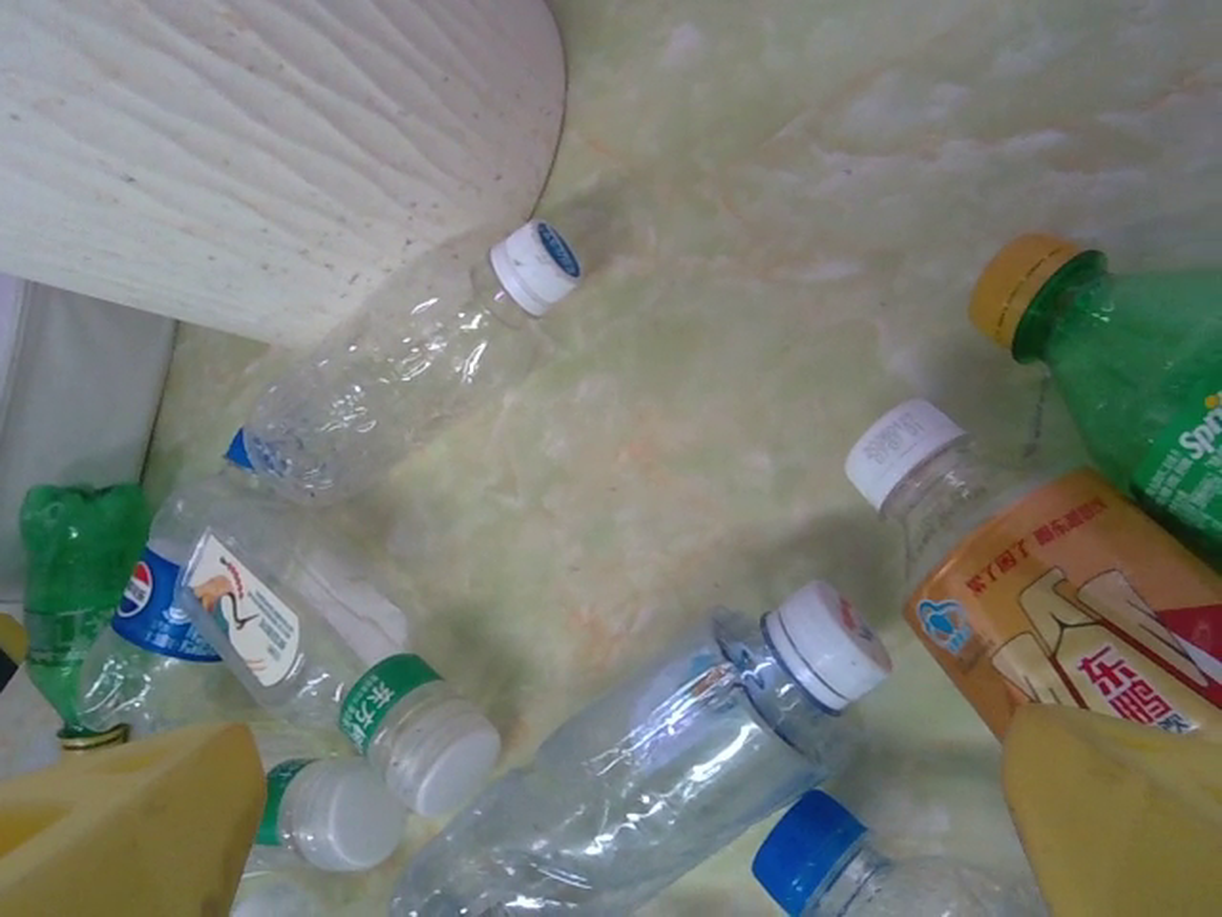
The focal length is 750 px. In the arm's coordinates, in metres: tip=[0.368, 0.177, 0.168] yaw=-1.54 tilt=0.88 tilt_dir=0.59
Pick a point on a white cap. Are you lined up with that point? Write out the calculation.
White cap: pixel (829, 646)
Going straight down, the gripper lands at: (917, 698)
Gap right in the picture ≈ -0.010 m
Gap up in the picture ≈ 0.015 m
Picture right, in the arm's axes = (cos(yaw), sin(yaw)) = (cos(-1.54), sin(-1.54)) = (0.031, -1.000)
Picture up, in the arm's axes = (-sin(yaw), cos(yaw)) = (1.000, 0.031)
Move = gap right × picture right + gap up × picture up = -0.010 × (0.031, -1.000) + 0.015 × (1.000, 0.031) = (0.015, 0.010) m
New position = tip + move = (0.368, 0.177) + (0.015, 0.010) = (0.383, 0.187) m
Distance to move = √(0.015² + 0.010²) = 0.018 m
Lined up (within 0.02 m)? 0.018 < 0.02, so yes
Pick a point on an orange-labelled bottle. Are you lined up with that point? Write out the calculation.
Orange-labelled bottle: pixel (1070, 593)
Going straight down, the gripper lands at: (917, 698)
Gap right in the picture ≈ 0.047 m
Gap up in the picture ≈ 0.023 m
Picture right, in the arm's axes = (cos(yaw), sin(yaw)) = (cos(-1.54), sin(-1.54)) = (0.031, -1.000)
Picture up, in the arm's axes = (-sin(yaw), cos(yaw)) = (1.000, 0.031)
Move = gap right × picture right + gap up × picture up = 0.047 × (0.031, -1.000) + 0.023 × (1.000, 0.031) = (0.024, -0.046) m
New position = tip + move = (0.368, 0.177) + (0.024, -0.046) = (0.392, 0.131) m
Distance to move = √(0.024² + (-0.046)²) = 0.052 m
Lined up (within 0.02 m)? 0.052 ≥ 0.02, so no
